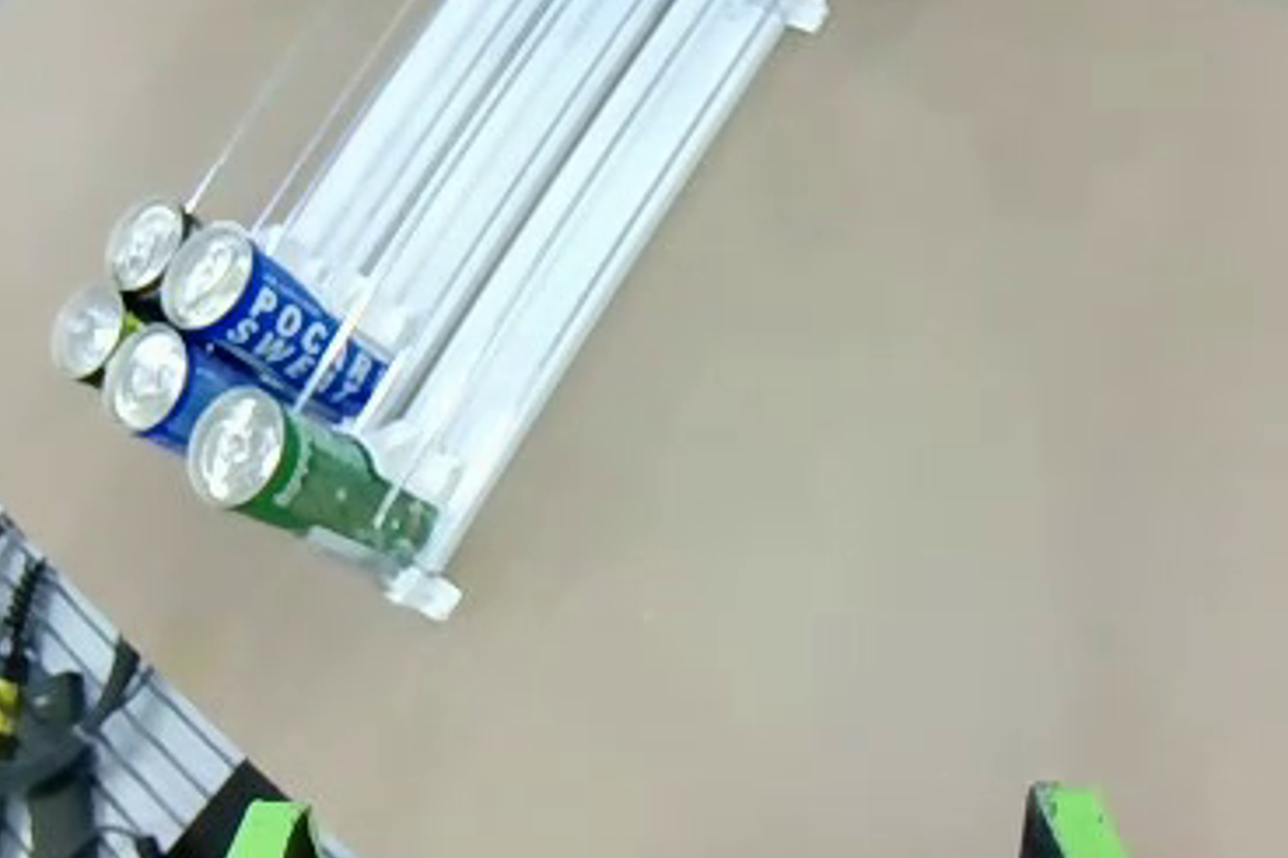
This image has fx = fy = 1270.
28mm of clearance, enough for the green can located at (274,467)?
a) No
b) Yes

a)

